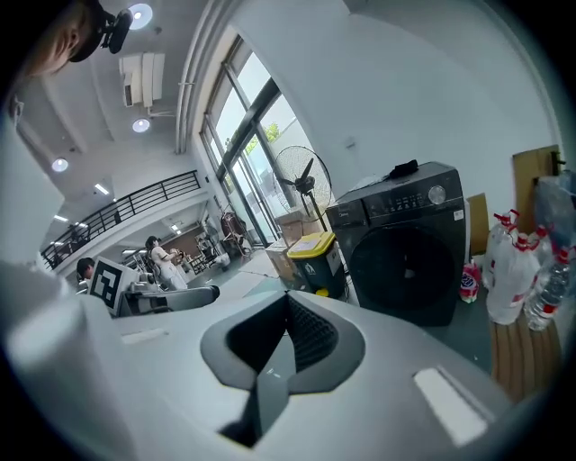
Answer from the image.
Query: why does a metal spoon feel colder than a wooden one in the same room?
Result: metal conducts heat away from your hand faster
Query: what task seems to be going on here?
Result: maybe doing laundry with a gripper
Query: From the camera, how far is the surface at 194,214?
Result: 5.85 m
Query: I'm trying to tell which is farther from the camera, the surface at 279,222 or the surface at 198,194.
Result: the surface at 198,194
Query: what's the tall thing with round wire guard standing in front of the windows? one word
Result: fan
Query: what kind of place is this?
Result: it's a bright indoor workspace with white walls, tall windows and a railed upper level.
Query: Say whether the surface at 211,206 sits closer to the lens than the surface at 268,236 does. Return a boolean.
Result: false
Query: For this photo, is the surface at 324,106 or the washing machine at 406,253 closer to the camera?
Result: the washing machine at 406,253
